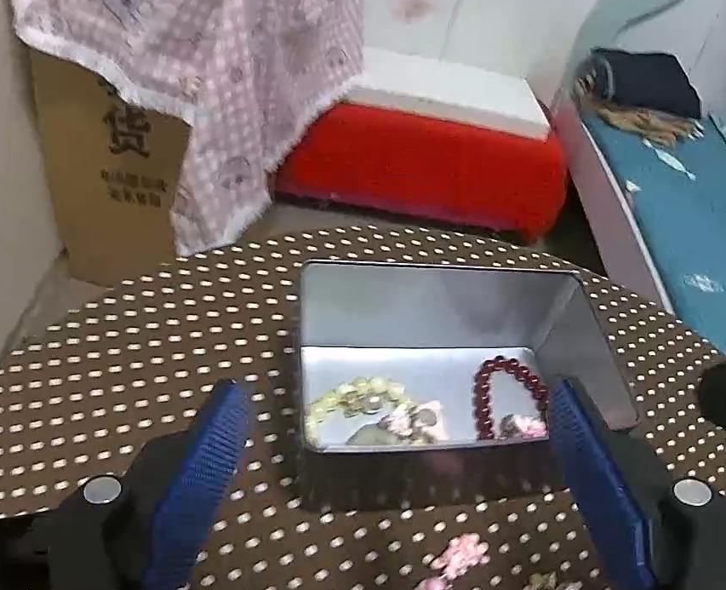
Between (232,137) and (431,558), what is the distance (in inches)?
27.17

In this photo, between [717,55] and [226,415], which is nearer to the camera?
[226,415]

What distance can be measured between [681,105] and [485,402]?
1.327 meters

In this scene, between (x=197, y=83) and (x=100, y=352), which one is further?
(x=197, y=83)

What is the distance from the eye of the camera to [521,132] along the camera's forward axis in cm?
126.2

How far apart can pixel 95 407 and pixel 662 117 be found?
4.773 ft

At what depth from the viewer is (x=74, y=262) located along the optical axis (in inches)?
44.97

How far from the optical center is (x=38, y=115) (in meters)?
0.855

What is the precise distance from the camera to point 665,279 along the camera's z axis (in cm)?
87.0

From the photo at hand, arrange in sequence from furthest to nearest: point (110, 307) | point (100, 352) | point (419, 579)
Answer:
point (110, 307), point (100, 352), point (419, 579)

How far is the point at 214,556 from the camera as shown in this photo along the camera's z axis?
204 mm

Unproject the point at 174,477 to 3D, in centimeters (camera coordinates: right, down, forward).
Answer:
(-3.3, 3.2, 8.3)

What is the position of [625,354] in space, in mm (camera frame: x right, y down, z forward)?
(174, 42, 319)

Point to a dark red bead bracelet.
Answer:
(483,393)

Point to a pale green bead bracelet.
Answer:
[349, 393]

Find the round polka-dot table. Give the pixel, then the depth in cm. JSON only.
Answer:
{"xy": [102, 380], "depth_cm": 25.2}

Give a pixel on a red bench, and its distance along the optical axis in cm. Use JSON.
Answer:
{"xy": [425, 168], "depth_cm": 132.2}

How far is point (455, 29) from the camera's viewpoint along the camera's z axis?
4.524 feet

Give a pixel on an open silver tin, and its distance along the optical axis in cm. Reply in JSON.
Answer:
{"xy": [579, 338], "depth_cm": 25.5}

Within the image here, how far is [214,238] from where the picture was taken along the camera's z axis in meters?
0.804

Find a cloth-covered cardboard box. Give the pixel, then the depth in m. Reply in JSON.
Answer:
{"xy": [119, 159], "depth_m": 0.917}

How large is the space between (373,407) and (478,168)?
3.786ft

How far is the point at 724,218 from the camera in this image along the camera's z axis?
1.039 metres
